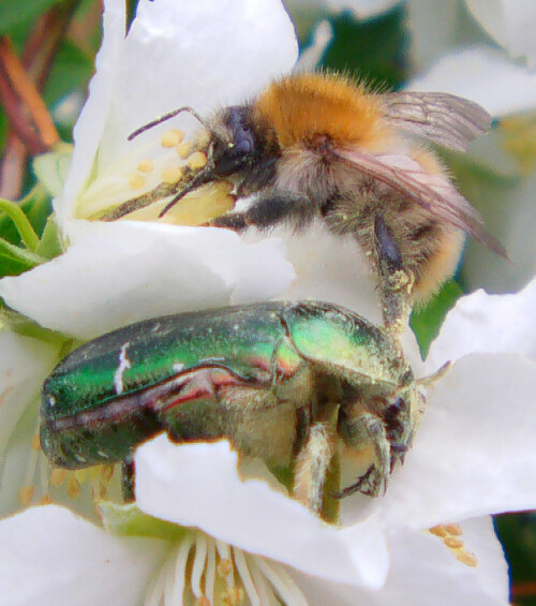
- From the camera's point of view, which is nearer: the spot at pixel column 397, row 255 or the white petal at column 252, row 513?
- The white petal at column 252, row 513.
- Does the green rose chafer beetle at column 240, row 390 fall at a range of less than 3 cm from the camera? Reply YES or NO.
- NO.
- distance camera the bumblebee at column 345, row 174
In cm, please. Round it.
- 7 cm.
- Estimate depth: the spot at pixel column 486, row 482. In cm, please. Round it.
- 6 cm.
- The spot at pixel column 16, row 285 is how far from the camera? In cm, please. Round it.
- 6 cm.
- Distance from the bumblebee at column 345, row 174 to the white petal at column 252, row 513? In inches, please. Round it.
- 1 in.
